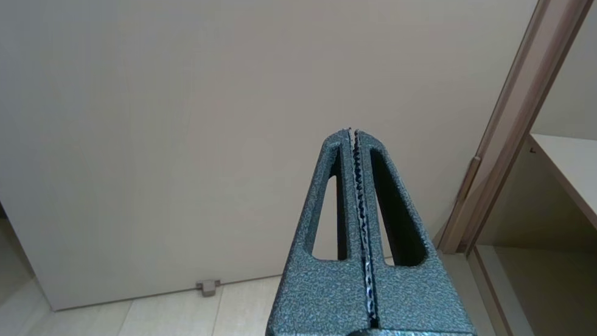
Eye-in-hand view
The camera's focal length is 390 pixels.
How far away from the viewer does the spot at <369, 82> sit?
The spot at <369, 82> sits about 0.655 meters away.
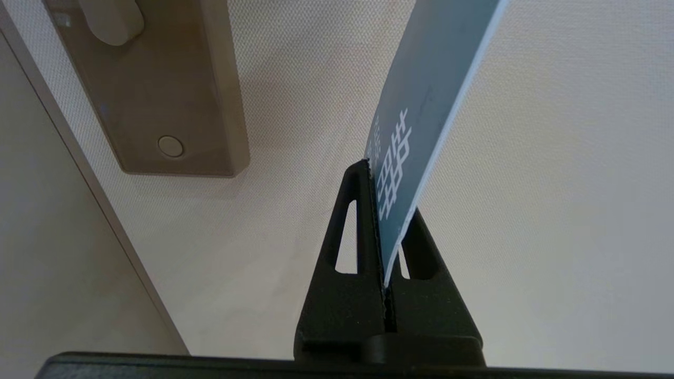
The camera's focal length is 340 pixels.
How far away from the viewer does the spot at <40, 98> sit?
The spot at <40, 98> sits about 0.458 meters away.
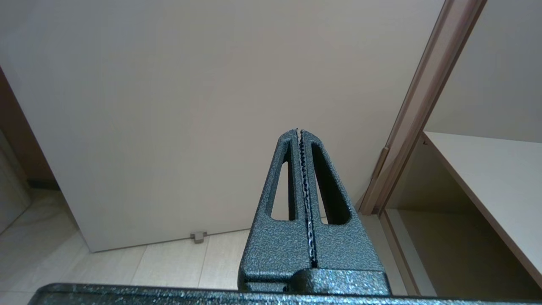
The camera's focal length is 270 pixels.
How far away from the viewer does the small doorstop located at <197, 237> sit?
The small doorstop located at <197, 237> sits about 0.840 meters away.
